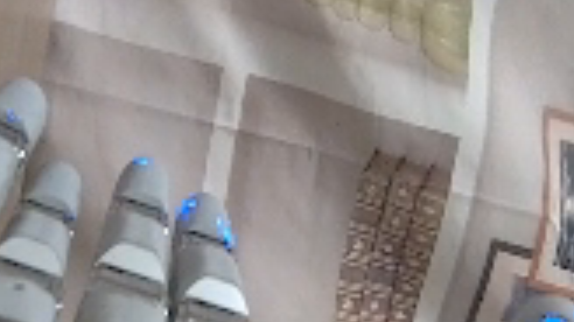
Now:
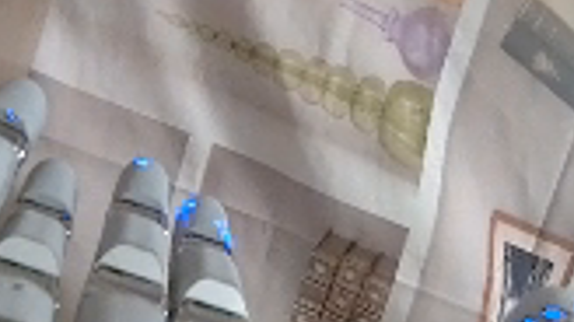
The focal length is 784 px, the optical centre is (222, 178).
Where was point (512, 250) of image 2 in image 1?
[568, 146]
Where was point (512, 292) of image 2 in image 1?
[571, 190]
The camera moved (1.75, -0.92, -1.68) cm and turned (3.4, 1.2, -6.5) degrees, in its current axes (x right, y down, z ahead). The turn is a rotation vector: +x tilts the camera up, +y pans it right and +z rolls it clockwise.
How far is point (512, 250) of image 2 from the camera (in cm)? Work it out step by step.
Match in image 1: (568, 146)
Lens distortion: small, but non-square pixels can throw off triangulation
Estimated depth: about 55.1 cm
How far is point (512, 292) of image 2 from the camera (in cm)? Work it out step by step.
Match in image 1: (571, 190)
Lens distortion: small, but non-square pixels can throw off triangulation
Estimated depth: about 54.6 cm
